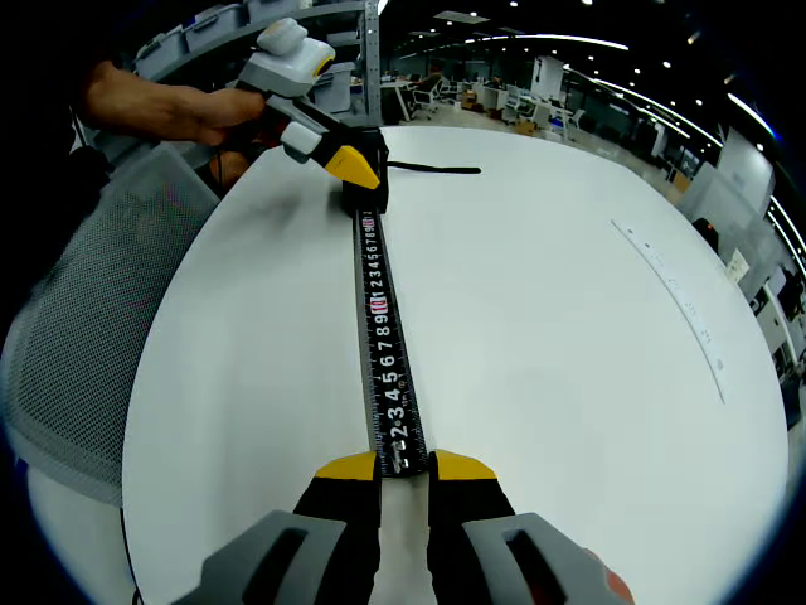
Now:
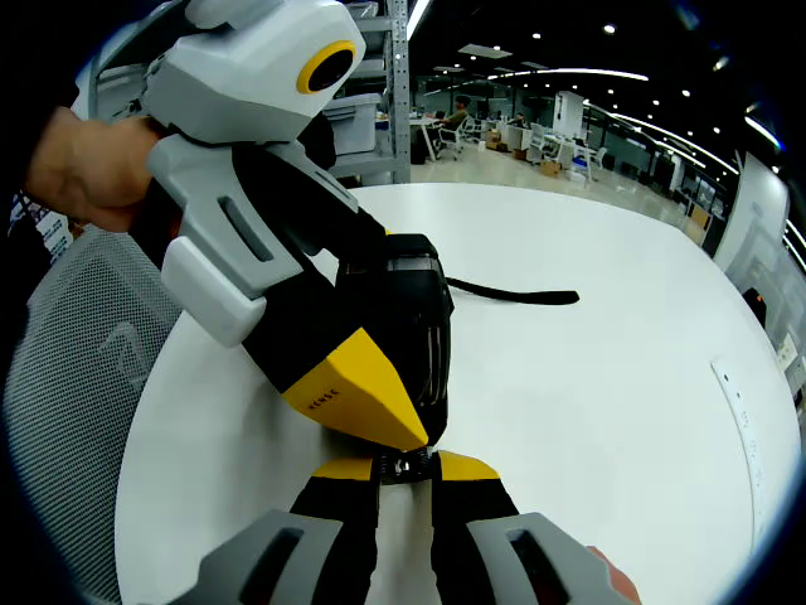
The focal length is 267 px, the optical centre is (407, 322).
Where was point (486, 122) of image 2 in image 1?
[462, 84]
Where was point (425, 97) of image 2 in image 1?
[400, 61]
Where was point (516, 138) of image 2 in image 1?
[492, 98]
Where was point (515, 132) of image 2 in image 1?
[491, 93]
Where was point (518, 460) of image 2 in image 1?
[430, 220]
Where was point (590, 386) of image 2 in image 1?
[482, 202]
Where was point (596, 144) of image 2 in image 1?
[575, 107]
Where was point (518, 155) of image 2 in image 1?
[493, 115]
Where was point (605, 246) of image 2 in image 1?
[524, 157]
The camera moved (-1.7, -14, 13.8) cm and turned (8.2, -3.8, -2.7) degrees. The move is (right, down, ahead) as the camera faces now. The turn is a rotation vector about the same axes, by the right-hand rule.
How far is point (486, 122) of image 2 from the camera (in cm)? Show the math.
In image 1: (462, 84)
Lens distortion: too large to triangulate
Depth ≈ 405.9 cm
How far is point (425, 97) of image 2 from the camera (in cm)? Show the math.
In image 1: (400, 61)
Lens distortion: too large to triangulate
Depth ≈ 399.9 cm
